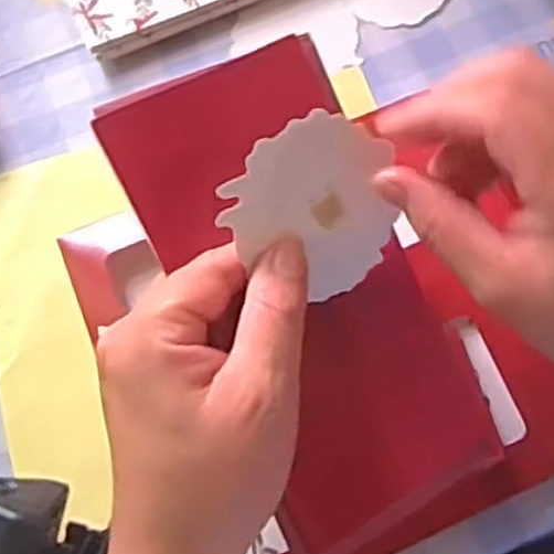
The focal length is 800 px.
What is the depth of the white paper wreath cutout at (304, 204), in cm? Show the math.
Edges: (338, 113), (247, 268)
Physical size ≈ 6.5 cm
Size in the image = √((338 - 247)² + (268 - 113)²) = 180 px
Depth = focal length × physical size / size in the image = 800 × 6.5 / 180 = 28.9 cm
